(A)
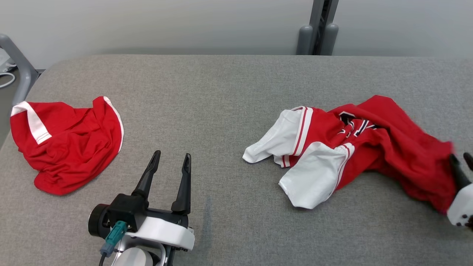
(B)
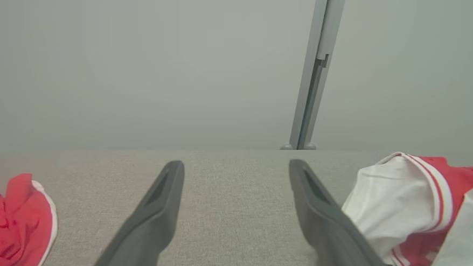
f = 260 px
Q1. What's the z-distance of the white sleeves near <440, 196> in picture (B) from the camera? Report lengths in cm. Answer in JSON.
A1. {"answer_cm": 20.3}

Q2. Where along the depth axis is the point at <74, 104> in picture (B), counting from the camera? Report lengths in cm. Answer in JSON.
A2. {"answer_cm": 60.9}

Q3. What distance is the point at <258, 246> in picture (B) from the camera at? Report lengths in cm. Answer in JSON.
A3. {"answer_cm": 24.3}

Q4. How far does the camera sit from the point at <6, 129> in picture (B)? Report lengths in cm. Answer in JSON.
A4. {"answer_cm": 60.0}

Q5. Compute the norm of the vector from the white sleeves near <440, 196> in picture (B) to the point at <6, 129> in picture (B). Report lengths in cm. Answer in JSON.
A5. {"answer_cm": 80.4}

